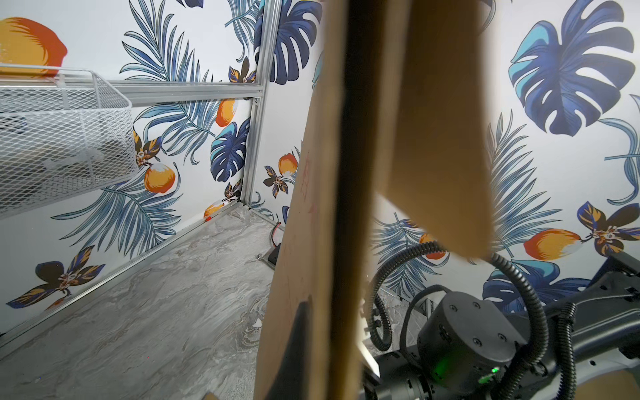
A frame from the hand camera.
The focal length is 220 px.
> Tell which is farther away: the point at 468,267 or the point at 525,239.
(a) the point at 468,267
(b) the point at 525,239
a
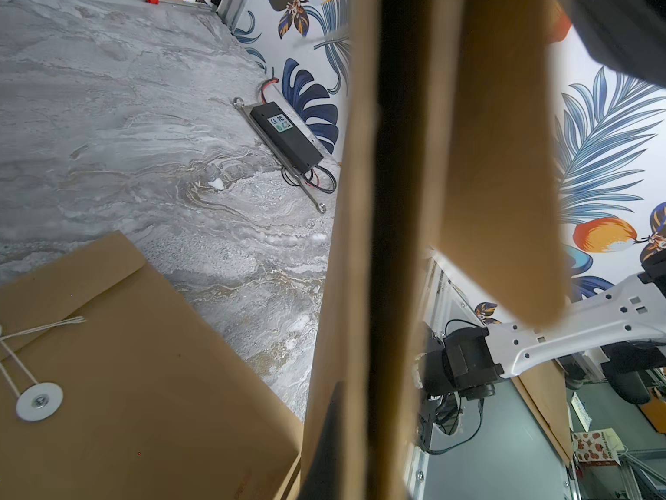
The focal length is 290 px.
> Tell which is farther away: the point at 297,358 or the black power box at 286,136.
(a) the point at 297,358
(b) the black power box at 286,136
b
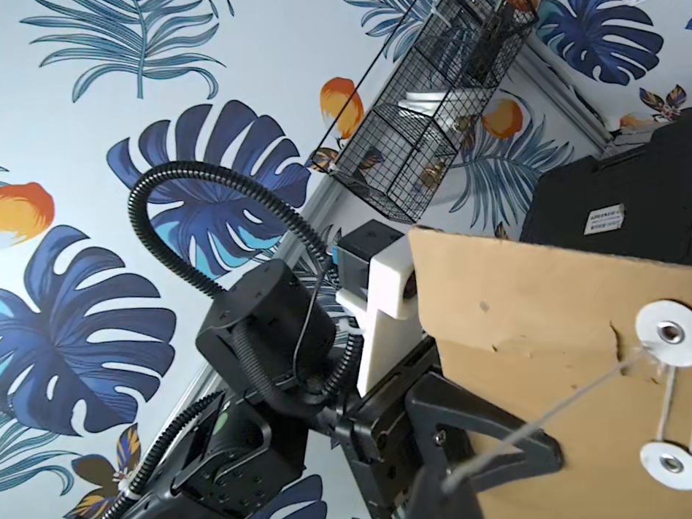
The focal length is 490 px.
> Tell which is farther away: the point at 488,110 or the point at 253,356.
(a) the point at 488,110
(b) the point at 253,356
a
